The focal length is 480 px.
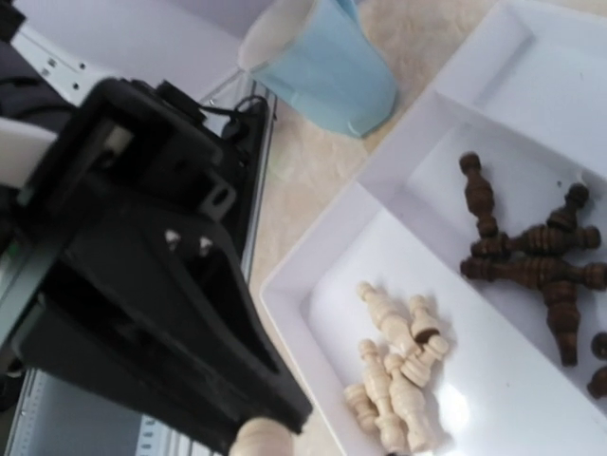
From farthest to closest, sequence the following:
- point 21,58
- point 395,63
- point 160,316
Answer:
point 395,63, point 21,58, point 160,316

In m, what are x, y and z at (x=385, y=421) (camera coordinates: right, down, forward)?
(0.046, 0.102, 0.245)

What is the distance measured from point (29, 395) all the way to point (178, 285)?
2.451 feet

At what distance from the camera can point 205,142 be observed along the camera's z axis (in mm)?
157

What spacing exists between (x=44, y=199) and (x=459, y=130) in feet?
0.87

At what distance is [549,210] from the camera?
0.24 m

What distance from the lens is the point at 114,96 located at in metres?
0.12

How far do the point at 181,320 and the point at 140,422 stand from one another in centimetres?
37.0

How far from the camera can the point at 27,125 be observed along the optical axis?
0.473ft

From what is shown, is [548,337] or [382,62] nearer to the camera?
[548,337]

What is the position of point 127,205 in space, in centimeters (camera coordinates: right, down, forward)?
(-4.5, -0.6, 12.3)

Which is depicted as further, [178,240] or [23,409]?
[23,409]

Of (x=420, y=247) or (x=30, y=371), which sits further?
(x=30, y=371)

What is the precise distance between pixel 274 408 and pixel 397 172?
22.9 cm

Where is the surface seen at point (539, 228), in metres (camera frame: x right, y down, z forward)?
(0.119, 0.000, 0.226)

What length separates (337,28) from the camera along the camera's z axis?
1.037 feet

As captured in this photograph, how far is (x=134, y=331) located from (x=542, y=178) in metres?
0.23

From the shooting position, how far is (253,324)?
0.15 m

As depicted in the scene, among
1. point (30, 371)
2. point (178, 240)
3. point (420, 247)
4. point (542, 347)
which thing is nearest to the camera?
point (178, 240)

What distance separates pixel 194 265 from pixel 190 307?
0.128 ft

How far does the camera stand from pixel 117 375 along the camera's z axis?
4.79 inches

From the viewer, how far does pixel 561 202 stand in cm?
23.9

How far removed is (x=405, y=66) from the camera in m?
0.39
